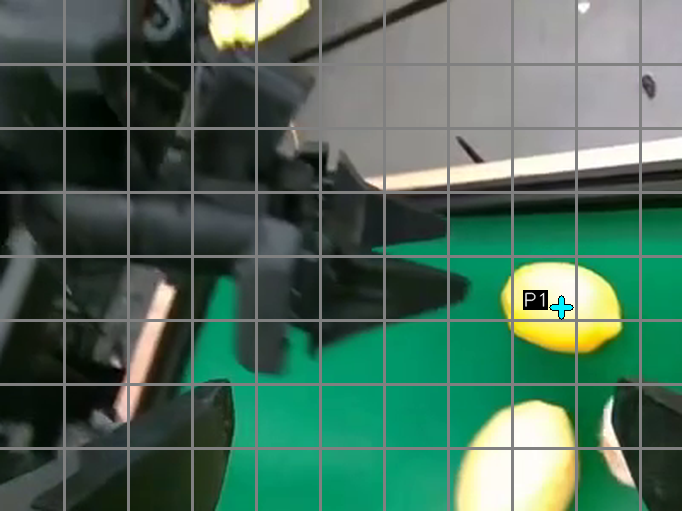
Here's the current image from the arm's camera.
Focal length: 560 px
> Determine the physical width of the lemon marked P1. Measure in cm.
~6.1 centimetres
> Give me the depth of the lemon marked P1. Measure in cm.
~28.6 centimetres
